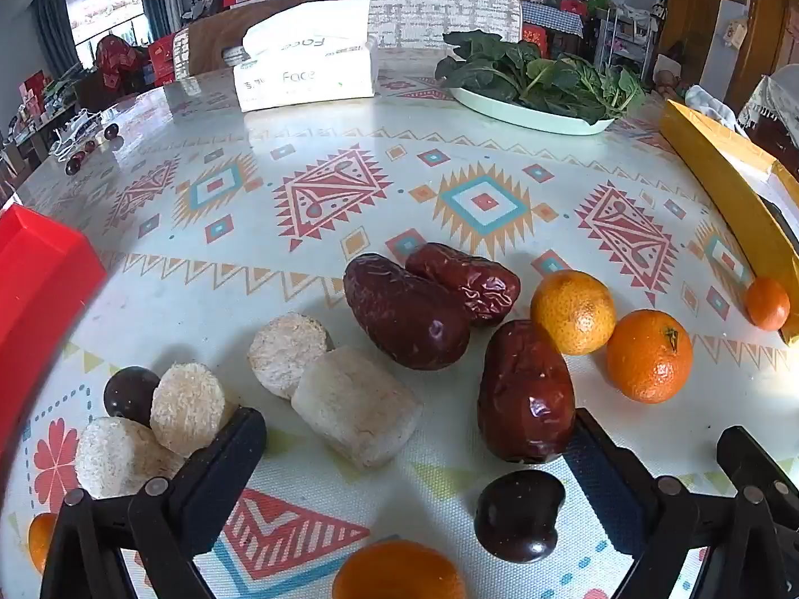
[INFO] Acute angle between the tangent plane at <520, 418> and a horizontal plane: 27 deg
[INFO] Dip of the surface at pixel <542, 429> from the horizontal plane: 27 deg
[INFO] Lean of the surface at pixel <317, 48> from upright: 63 deg
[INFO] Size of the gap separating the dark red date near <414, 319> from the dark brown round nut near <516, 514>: 1.5 inches
